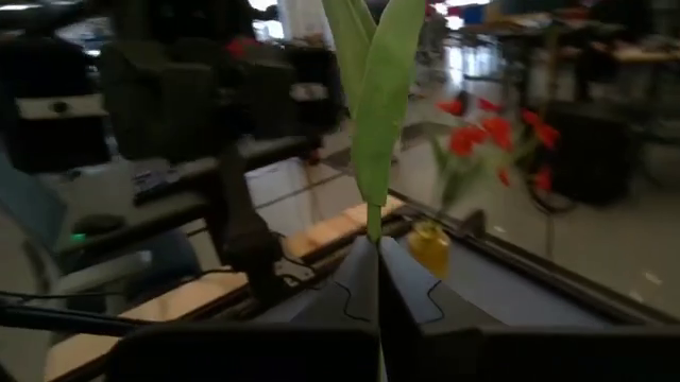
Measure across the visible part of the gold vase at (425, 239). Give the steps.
Real size ≈ 8.5 cm
Edges: (412, 228), (449, 260)
Apparent size = √((449 − 412)² + (260 − 228)²) = 49 px
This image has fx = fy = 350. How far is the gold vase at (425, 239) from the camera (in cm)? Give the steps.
Distance = focal length × real size ÷ apparent size = 350 × 8.5 ÷ 49 = 60.7 cm
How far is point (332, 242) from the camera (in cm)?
74.0
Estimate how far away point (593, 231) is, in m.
2.009
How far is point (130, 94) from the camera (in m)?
0.164
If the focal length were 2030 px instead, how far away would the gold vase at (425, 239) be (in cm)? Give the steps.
Distance = focal length × real size ÷ apparent size = 2030 × 8.5 ÷ 49 = 352.1 cm
